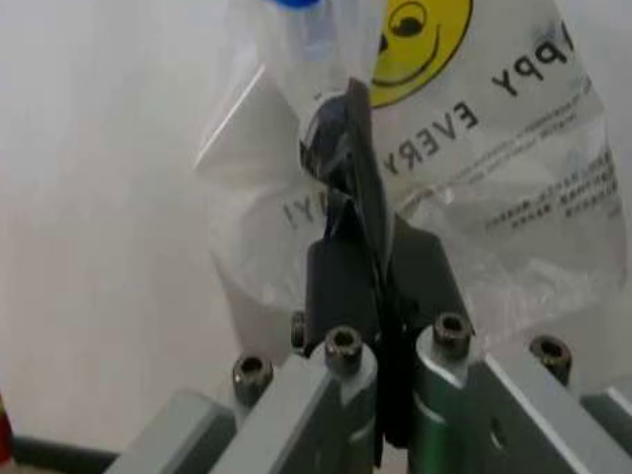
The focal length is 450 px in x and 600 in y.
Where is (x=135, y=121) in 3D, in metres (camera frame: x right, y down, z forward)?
(-0.234, -0.113, 0.577)

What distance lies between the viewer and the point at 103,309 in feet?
2.272

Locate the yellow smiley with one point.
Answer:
(431, 17)

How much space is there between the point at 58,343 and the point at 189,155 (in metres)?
0.396

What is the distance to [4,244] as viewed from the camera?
742 millimetres

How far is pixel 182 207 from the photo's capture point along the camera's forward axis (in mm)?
585

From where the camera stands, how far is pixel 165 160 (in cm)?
57.5

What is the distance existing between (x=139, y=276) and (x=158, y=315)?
50 mm

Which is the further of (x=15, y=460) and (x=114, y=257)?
(x=15, y=460)

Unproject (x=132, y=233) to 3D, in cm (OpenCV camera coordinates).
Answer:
(-25.7, -0.4, 62.9)

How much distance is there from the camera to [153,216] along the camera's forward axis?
23.92 inches

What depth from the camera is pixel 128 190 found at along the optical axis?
0.613 metres

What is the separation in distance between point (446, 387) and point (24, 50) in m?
0.716

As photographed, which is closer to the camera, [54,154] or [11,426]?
[54,154]

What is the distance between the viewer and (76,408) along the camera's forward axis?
783 millimetres

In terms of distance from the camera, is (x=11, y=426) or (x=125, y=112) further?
(x=11, y=426)

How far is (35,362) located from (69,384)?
0.081 meters

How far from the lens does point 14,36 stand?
616mm
